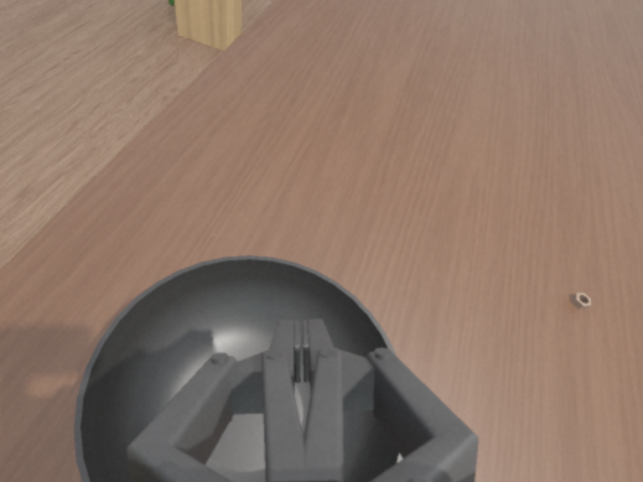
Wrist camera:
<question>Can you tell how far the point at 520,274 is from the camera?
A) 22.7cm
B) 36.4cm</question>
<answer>B</answer>
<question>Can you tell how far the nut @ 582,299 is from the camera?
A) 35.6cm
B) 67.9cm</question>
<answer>A</answer>
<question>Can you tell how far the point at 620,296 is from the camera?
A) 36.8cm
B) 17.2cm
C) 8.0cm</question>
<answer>A</answer>
